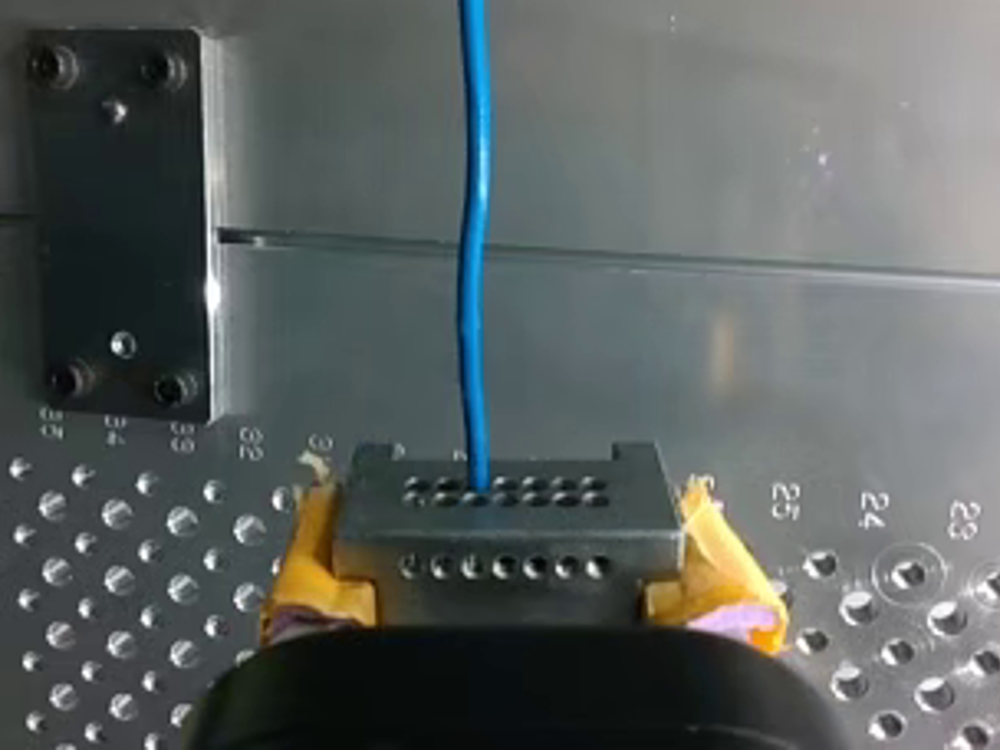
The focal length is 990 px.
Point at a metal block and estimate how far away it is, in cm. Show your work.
Position in the image: (116, 87)
Edge pixels: (116, 31), (133, 412)
Span in the image = √((133 - 116)² + (412 - 31)²) = 381 px
Physical span ≈ 9.7 cm
Distance = focal length × physical span / span in the image = 990 × 9.7 / 381 = 25.2 cm
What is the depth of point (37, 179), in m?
0.261
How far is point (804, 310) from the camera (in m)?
0.230
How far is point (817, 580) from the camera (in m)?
0.243
